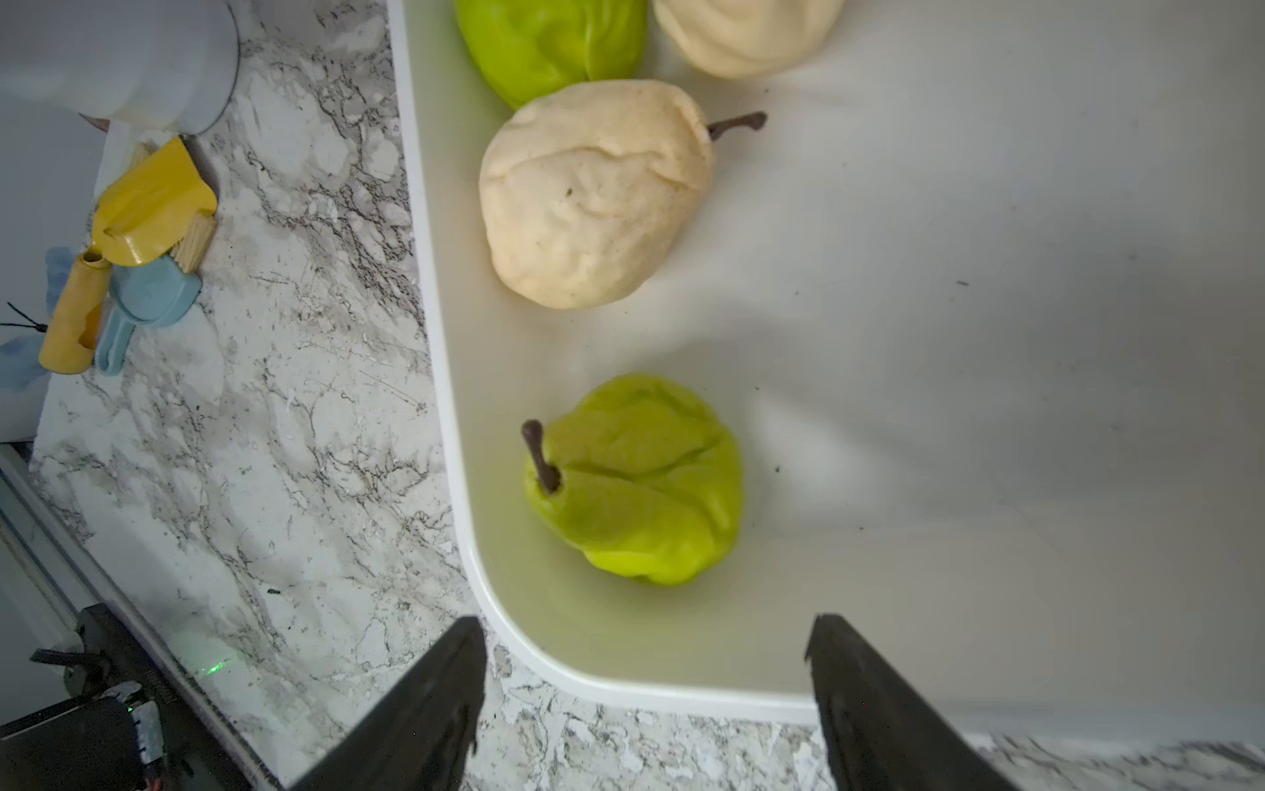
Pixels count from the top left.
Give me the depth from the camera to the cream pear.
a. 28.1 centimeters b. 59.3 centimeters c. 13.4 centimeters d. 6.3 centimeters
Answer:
c.
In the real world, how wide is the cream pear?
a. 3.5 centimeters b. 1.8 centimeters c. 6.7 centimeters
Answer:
c.
